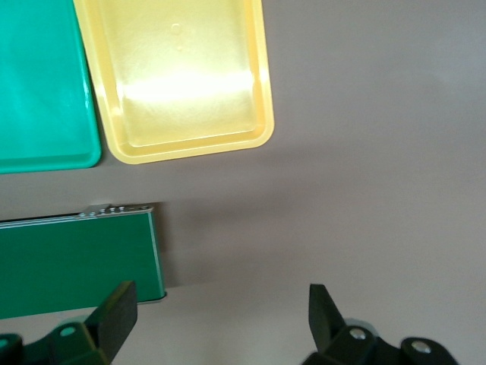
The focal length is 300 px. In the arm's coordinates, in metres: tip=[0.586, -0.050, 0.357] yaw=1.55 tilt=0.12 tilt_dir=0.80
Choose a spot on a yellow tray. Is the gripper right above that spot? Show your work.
Yellow tray: pixel (179, 66)
Going straight down, the gripper lands at: (219, 178)
Error right in the image ≈ -0.059 m
Error up in the image ≈ 0.185 m
Image right, in the arm's axes = (cos(yaw), sin(yaw)) = (cos(1.55), sin(1.55)) = (0.021, 1.000)
Image up, in the arm's axes = (-sin(yaw), cos(yaw)) = (-1.000, 0.021)
Move = error right × image right + error up × image up = -0.059 × (0.021, 1.000) + 0.185 × (-1.000, 0.021) = (-0.186, -0.055) m
Goal = tip + move = (0.586, -0.050) + (-0.186, -0.055) = (0.400, -0.105) m
Length of the move = √((-0.186)² + (-0.055)²) = 0.194 m
Lined up (within 0.02 m)? 0.194 ≥ 0.02, so no
